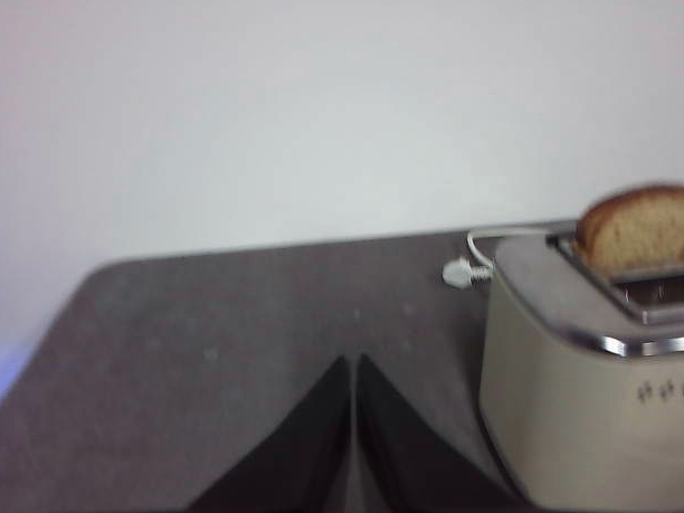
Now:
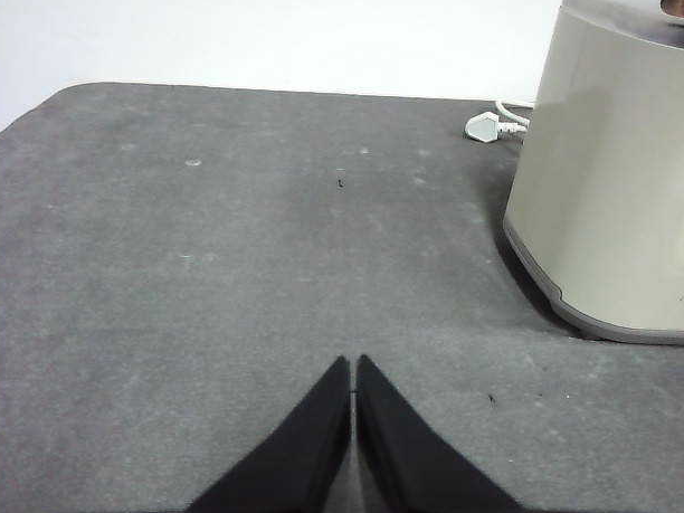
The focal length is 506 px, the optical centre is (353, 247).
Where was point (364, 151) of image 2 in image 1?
[357, 314]
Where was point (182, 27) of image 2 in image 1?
[187, 209]
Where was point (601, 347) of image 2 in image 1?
out of view
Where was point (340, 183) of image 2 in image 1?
hidden
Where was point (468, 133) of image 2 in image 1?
[446, 280]
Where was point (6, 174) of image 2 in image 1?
[55, 395]
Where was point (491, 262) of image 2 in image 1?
[472, 439]
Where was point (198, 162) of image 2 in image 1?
[215, 352]
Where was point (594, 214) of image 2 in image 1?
[540, 437]
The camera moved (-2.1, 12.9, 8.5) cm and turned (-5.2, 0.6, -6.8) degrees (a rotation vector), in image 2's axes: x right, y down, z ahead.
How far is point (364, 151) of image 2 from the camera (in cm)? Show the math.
Match in image 1: (357, 314)
Lens distortion: small
Without the rotation = (357, 314) rotated by (5.2, -0.6, 6.8) degrees = (347, 267)
Parallax in y = 267 - 151 = 116 px
Pixels from centre = 267 - 247 = 20 px
Depth = (focal length * move down - pixels from centre * move ahead) / parallax = (506 * 12.9 - 20 * 8.5) / 116 = (6527.4 - 170) / 116 = 6357.4 / 116 = 54.8 cm
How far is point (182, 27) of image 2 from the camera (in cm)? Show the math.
Match in image 1: (187, 209)
Lens distortion: small
Without the rotation = (187, 209) rotated by (5.2, -0.6, 6.8) degrees = (187, 142)
Parallax in y = 142 - 27 = 115 px
Pixels from centre = 142 - 247 = -105 px
Depth = (focal length * move down - pixels from centre * move ahead) / parallax = (506 * 12.9 - (-105) * 8.5) / 115 = (6527.4 - (-892.5)) / 115 = 7419.9 / 115 = 64.5 cm
